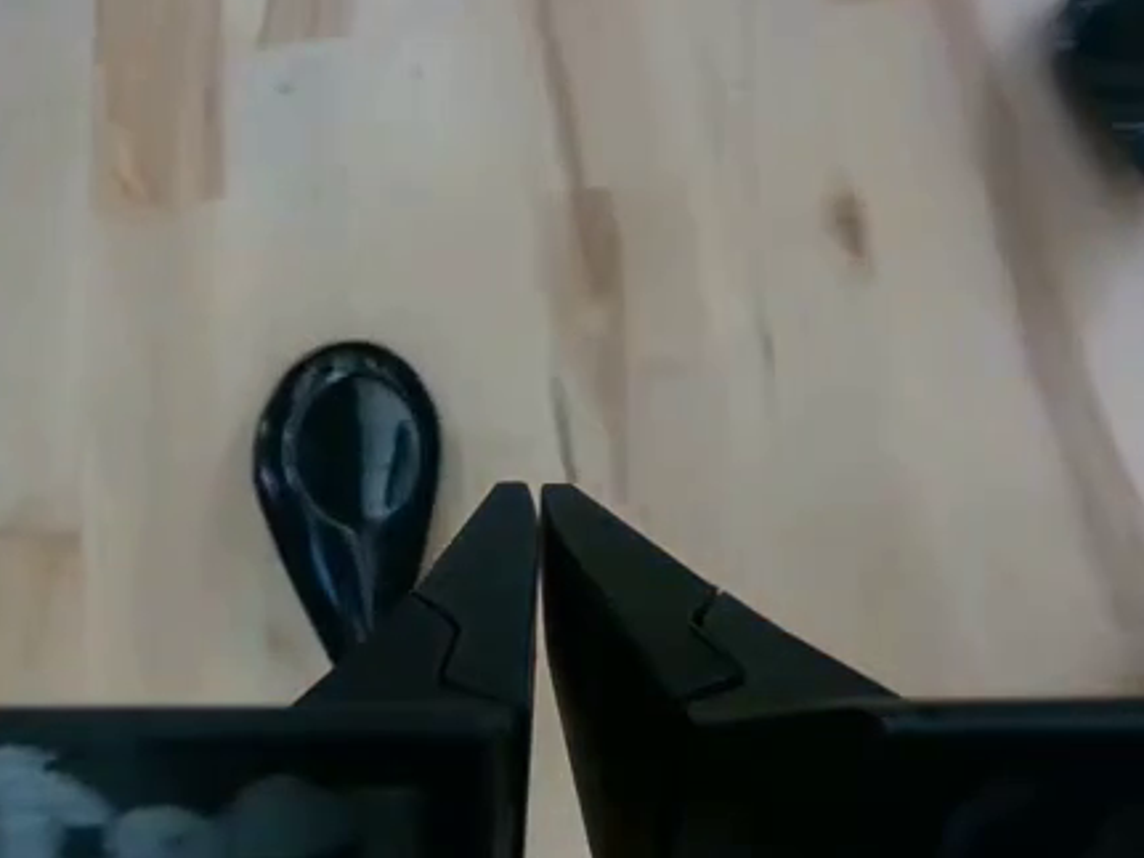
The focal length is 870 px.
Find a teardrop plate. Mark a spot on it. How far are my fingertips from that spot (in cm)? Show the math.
Where the fingertips would meet: pixel (555, 531), depth ≈ 10.9 cm
Teardrop plate: pixel (346, 466), depth ≈ 21.9 cm
Ahead = object depth − fingertip depth = 21.9 − 10.9 = 11.0 cm
Right of the fingertips ≈ -4.2 cm
Down from the fingertips ≈ 0.2 cm
Distance = √(ahead² + right² + down²) = √(11.0² + (-4.2)² + 0.2²) = 11.8 cm
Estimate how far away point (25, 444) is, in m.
0.243
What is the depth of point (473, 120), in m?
0.253
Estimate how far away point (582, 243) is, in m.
0.238
